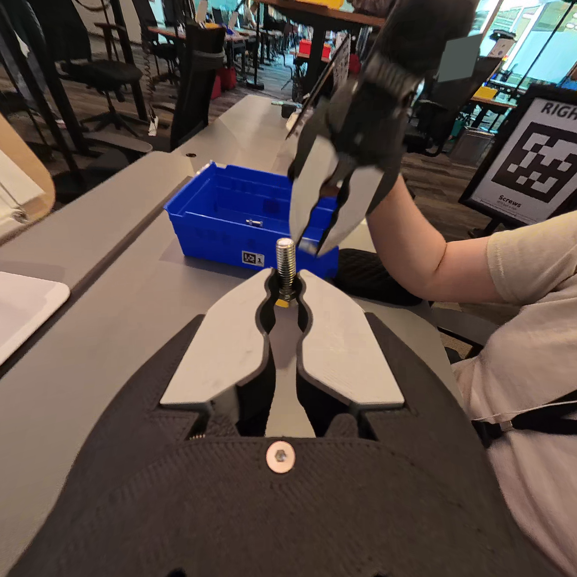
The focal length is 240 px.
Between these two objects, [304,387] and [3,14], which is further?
[3,14]

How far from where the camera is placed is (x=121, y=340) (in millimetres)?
327

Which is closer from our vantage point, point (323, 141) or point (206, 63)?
point (323, 141)

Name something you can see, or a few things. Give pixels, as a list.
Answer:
- blue bin [224,215]

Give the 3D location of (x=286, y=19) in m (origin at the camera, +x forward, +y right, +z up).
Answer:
(1.421, -0.011, 1.582)

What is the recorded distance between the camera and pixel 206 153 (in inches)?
34.20

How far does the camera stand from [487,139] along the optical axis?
3362mm

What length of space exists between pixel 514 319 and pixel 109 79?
9.789 feet

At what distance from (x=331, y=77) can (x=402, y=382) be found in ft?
9.878

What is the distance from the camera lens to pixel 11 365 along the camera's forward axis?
11.34 inches

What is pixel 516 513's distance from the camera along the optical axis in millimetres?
264

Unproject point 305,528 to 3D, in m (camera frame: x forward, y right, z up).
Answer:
(0.041, 0.003, -0.041)

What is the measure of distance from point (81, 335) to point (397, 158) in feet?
1.406

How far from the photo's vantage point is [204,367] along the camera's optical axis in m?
0.073

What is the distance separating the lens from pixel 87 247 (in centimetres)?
43.1

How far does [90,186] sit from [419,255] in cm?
212.8

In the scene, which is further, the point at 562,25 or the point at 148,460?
the point at 562,25

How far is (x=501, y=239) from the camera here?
13.52 inches
